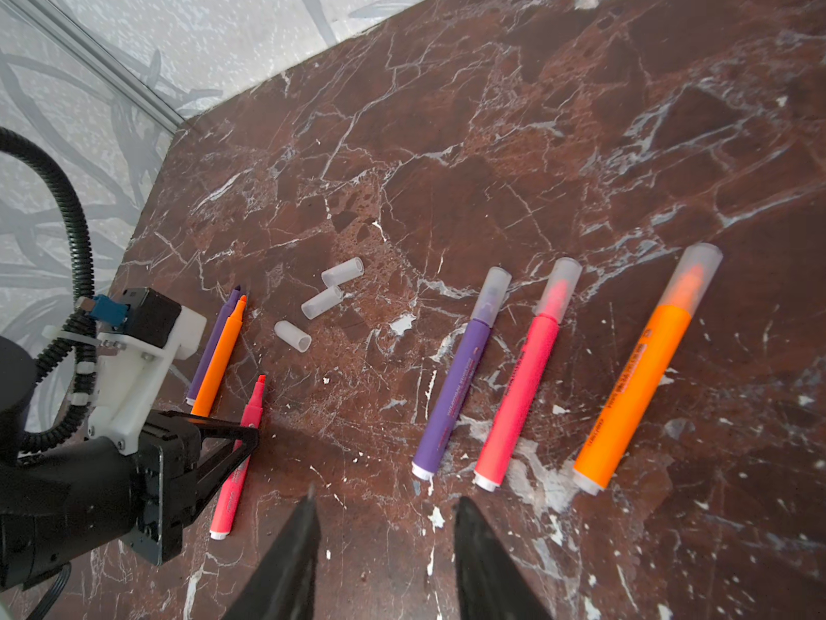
Suppose the capped orange pen @ (642, 375) moved straight down the image without any sideways drift. Would it end up in the left half of the frame?
[1] yes
[2] no
2

In the camera view, does sliding the capped purple pen @ (458, 381) toward the capped orange pen @ (642, 375) mean moving it left or right?
[1] left
[2] right
2

